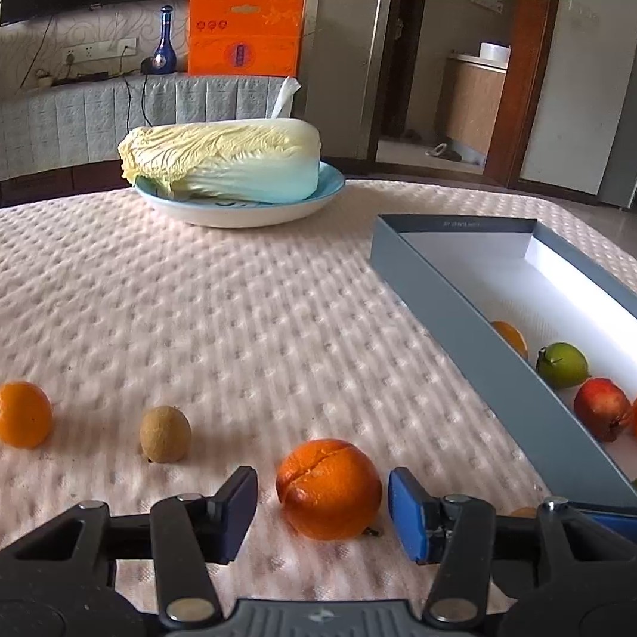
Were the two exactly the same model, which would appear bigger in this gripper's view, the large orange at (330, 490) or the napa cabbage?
the large orange

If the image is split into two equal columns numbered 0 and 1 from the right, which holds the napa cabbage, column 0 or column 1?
column 1

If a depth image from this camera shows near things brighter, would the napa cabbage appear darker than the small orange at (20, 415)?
yes

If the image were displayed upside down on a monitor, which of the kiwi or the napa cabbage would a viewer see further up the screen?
the kiwi

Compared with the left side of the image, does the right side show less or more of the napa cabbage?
less

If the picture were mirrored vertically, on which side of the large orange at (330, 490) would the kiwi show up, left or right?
left

